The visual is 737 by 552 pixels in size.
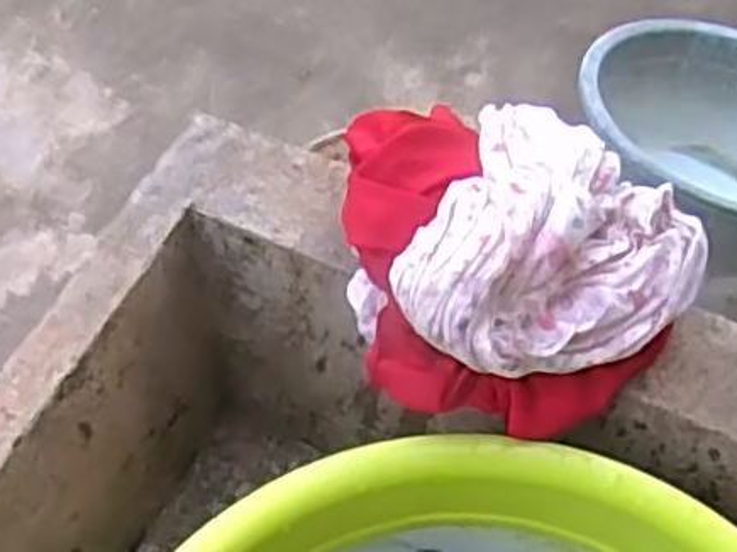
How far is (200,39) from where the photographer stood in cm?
209.6

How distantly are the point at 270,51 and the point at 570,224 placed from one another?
1582 mm

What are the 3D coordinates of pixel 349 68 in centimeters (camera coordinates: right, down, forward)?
(-3.6, -40.3, 199.0)

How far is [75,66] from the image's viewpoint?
2078 mm

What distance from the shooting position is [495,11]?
2.03 metres

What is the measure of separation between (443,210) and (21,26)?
72.98 inches

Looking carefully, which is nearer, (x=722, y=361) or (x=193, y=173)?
(x=722, y=361)

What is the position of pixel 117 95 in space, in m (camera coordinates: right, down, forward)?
(-0.486, -0.350, 1.992)

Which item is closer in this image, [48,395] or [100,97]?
[48,395]

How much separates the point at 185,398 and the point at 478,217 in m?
0.33

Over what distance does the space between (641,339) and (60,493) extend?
378 mm

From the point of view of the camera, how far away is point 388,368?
602 millimetres

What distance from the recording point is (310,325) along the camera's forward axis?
28.51 inches

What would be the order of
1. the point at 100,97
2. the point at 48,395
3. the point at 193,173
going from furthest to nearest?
1. the point at 100,97
2. the point at 193,173
3. the point at 48,395

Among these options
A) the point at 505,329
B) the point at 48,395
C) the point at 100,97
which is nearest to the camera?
the point at 505,329

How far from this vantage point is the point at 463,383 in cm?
59.4

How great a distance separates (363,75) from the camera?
78.09 inches

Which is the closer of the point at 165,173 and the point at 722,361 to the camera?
the point at 722,361

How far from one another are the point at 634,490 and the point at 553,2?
1587mm

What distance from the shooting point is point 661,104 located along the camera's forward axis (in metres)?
1.58

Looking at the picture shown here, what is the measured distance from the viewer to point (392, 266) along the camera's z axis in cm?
57.1

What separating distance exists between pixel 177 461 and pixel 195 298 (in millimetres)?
139

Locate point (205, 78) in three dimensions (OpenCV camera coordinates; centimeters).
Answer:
(-31.8, -38.6, 200.9)
